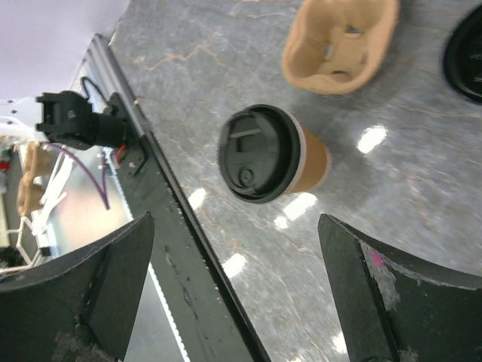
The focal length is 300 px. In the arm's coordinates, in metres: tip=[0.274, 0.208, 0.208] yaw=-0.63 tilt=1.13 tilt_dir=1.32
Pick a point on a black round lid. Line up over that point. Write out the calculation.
Black round lid: at (462, 56)
Going straight down, the gripper lands at: (356, 220)
Offset right in the image ~ 0.100 m
Offset up in the image ~ 0.135 m
Image right, in the arm's axes = (cos(yaw), sin(yaw)) = (cos(-0.63), sin(-0.63)) = (0.808, -0.589)
Image up, in the arm's axes = (-sin(yaw), cos(yaw)) = (0.589, 0.808)
Move = offset right * image right + offset up * image up = 0.100 * (0.808, -0.589) + 0.135 * (0.589, 0.808) = (0.160, 0.050) m
New position = tip + move = (0.274, 0.208) + (0.160, 0.050) = (0.434, 0.258) m
Length of the move = sqrt(0.160**2 + 0.050**2) = 0.168 m
Lined up already (within 0.02 m)? 0.168 >= 0.02, so no
